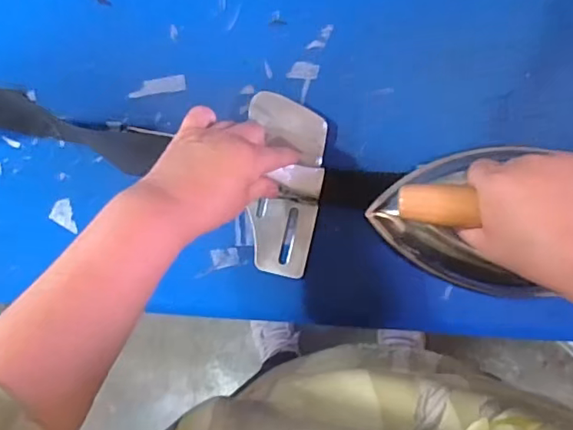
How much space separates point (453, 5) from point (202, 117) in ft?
0.85

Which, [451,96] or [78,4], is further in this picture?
[78,4]

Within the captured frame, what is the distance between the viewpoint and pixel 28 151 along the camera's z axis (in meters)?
0.59

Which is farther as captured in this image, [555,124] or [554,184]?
[555,124]

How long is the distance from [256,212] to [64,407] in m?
0.26

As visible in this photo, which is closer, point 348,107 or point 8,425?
point 8,425

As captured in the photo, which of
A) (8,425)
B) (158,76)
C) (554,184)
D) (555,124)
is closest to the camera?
(8,425)

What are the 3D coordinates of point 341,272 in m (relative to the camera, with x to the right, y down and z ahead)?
(0.052, 0.055, 0.535)

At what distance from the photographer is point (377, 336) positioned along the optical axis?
1263 millimetres

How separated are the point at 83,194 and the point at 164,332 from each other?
83.2 centimetres

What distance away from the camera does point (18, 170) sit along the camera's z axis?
586 millimetres

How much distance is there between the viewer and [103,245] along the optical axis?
1.225 feet

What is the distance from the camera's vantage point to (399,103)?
0.54 m

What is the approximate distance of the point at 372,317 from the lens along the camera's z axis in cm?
53.8

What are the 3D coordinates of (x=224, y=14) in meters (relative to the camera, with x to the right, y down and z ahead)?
(-0.062, -0.200, 0.559)

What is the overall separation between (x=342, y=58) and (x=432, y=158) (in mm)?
129

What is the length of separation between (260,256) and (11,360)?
257 millimetres

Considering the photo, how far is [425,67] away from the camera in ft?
1.75

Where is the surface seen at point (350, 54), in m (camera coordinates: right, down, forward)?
(0.062, -0.155, 0.541)

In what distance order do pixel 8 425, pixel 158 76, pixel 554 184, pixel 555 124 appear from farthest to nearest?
pixel 158 76
pixel 555 124
pixel 554 184
pixel 8 425

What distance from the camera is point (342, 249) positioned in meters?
0.53

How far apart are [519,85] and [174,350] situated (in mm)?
1055

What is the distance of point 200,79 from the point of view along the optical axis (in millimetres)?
561
